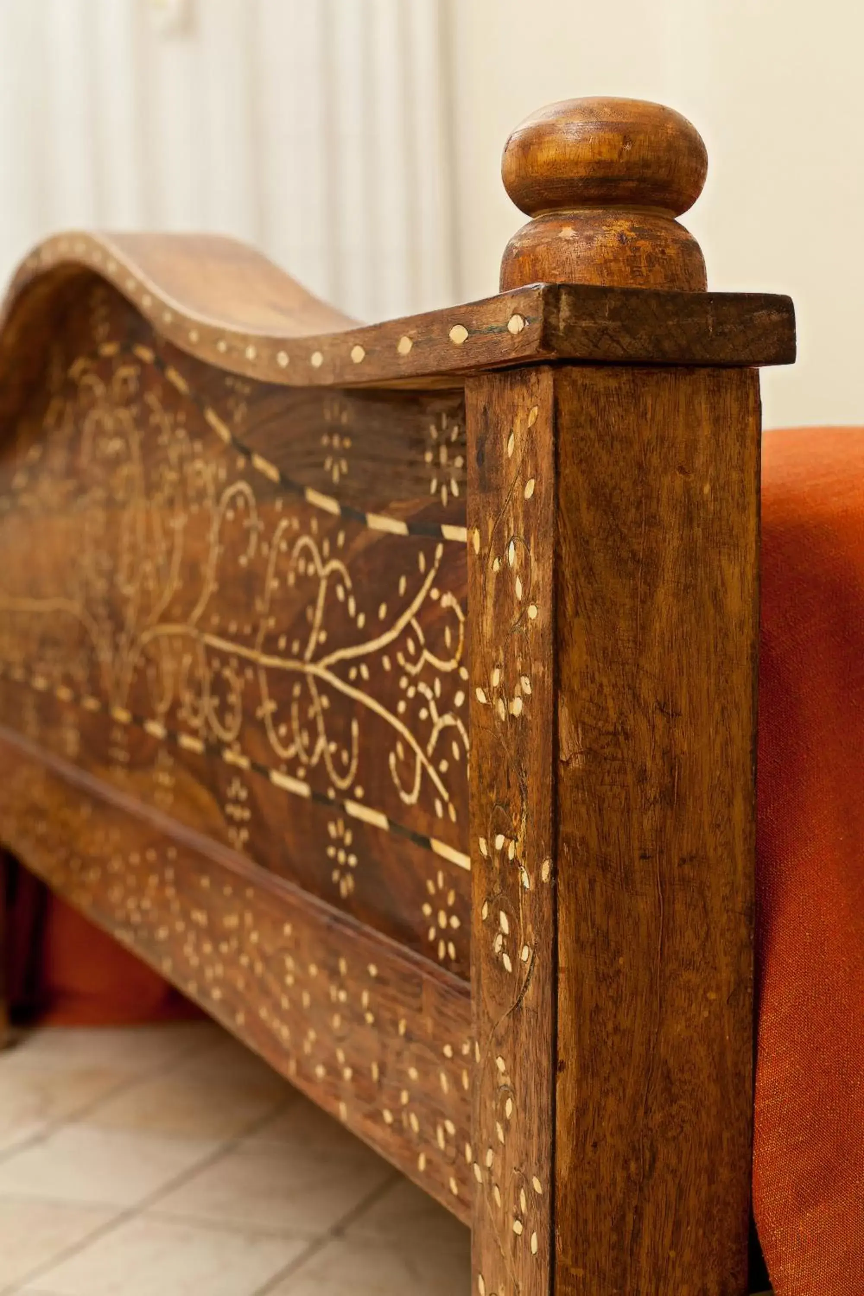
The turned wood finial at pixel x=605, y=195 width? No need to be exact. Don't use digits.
Eight centimetres
